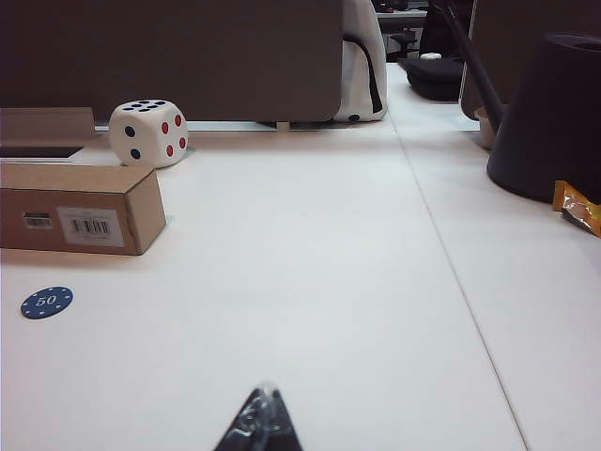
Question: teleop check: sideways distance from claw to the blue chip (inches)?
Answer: It's 8.3 inches to the left.

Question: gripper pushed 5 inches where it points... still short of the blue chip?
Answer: Yep.

